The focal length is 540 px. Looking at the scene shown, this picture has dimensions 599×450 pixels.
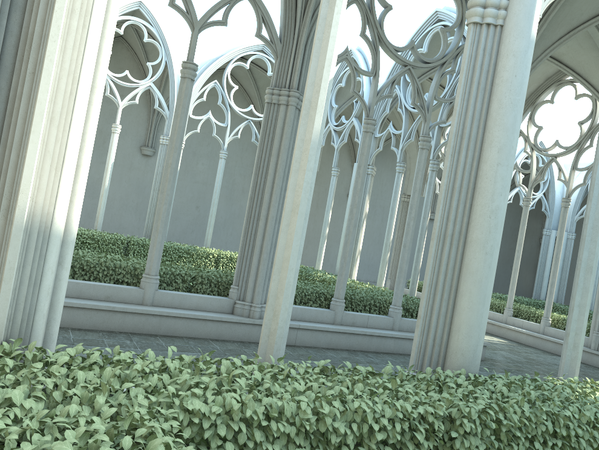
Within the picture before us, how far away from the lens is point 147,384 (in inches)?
106

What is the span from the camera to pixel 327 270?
23.9m

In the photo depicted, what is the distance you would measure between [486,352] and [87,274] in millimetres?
8467

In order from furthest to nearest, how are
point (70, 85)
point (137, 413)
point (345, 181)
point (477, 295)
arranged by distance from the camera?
point (345, 181), point (477, 295), point (70, 85), point (137, 413)

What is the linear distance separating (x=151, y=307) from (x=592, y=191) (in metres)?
5.89

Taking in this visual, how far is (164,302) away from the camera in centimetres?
813

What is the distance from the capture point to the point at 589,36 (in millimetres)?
12571

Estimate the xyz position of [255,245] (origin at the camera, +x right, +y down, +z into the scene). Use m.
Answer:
(-0.70, 0.33, 8.62)

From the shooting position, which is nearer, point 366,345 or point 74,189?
point 74,189

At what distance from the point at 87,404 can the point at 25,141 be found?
1447 millimetres

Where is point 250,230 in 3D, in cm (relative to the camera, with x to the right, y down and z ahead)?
(-80, 9, 866)

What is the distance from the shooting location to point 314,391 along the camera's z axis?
3.06 meters

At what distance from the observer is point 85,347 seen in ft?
21.2

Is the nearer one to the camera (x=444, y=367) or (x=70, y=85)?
(x=70, y=85)

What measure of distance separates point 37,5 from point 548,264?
80.0ft

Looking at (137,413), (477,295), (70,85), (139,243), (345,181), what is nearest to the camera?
(137,413)

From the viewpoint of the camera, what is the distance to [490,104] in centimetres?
451

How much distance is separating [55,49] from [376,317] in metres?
7.91

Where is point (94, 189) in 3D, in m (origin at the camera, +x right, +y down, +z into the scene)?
(-7.43, -1.29, 19.48)

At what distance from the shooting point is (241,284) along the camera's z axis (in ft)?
28.4

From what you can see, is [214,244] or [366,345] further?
[214,244]

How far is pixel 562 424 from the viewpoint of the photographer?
3699mm

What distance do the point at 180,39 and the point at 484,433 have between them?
17.0 m
